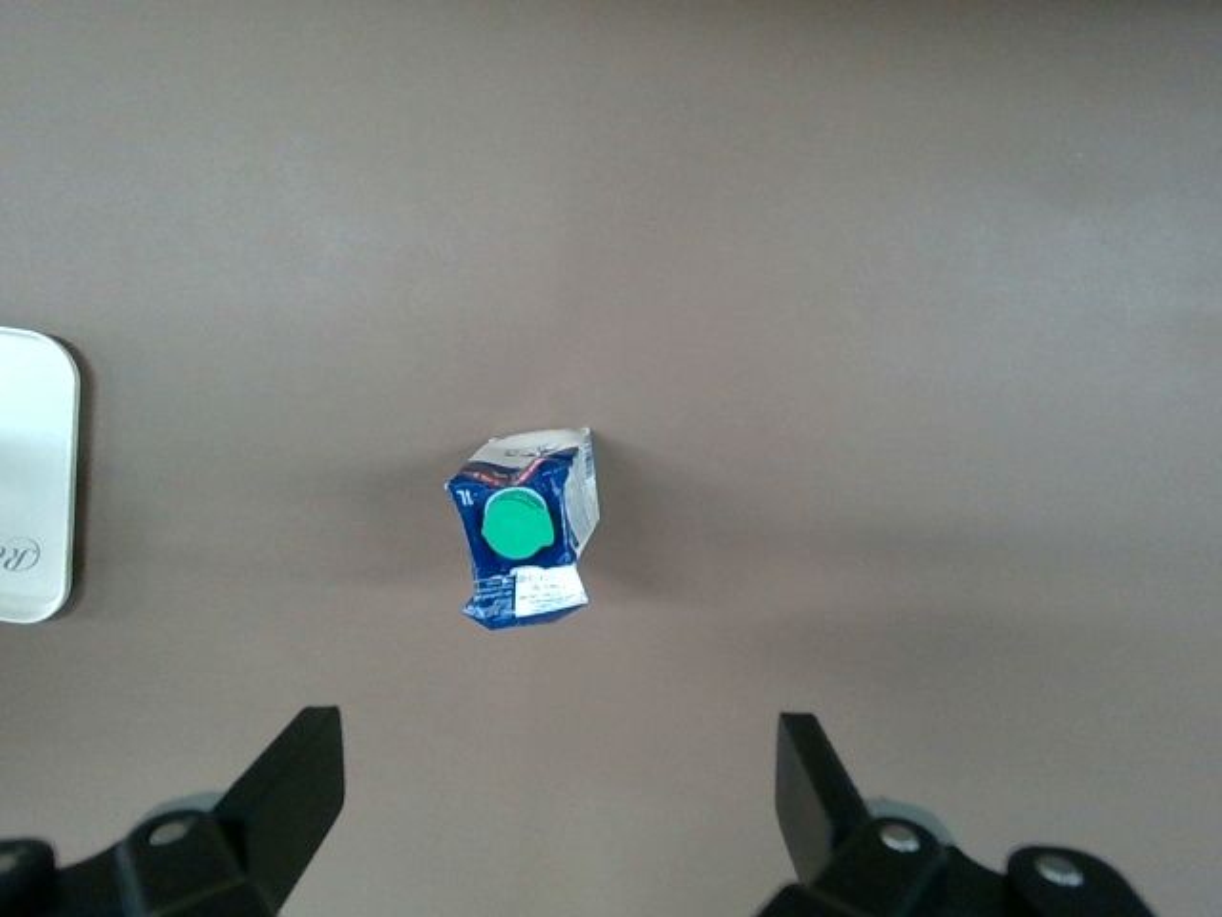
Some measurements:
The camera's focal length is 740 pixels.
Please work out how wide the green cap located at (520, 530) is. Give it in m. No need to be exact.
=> 0.03 m
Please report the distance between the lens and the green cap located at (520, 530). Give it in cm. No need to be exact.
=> 35 cm
